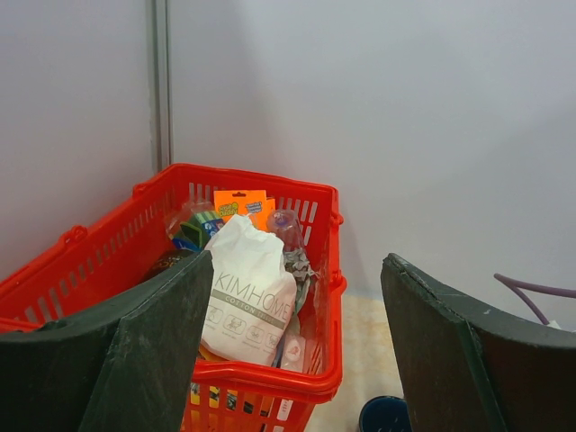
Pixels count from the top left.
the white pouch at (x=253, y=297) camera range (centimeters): 40
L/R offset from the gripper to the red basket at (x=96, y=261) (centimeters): left by 25
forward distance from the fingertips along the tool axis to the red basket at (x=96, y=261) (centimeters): 16
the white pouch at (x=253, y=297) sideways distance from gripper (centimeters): left by 5
